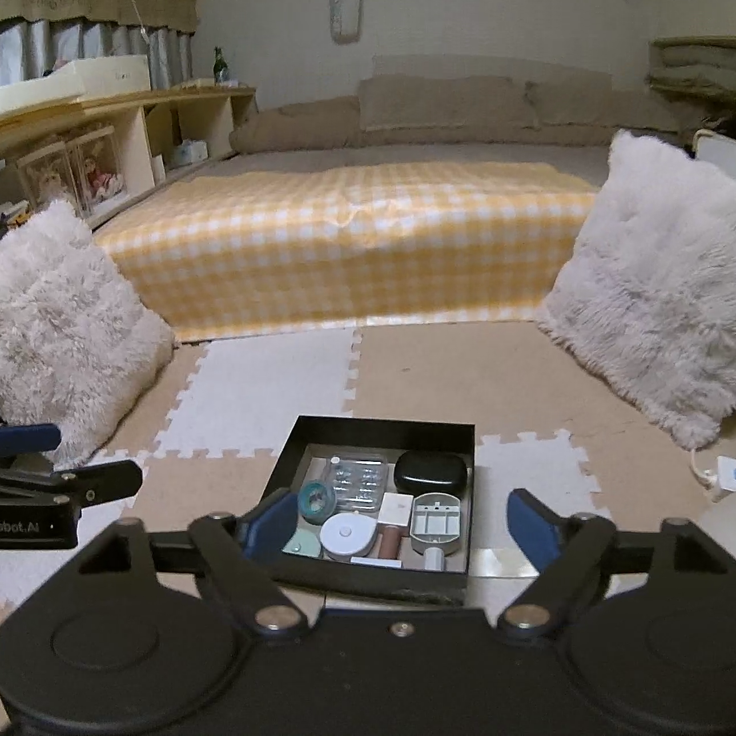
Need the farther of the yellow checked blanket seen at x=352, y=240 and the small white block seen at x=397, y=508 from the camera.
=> the yellow checked blanket
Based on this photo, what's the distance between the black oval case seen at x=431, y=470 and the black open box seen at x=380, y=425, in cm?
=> 7.4 cm
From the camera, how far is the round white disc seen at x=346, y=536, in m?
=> 0.399 m
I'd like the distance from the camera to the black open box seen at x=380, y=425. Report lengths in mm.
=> 460 mm
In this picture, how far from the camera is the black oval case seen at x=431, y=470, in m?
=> 0.445 m
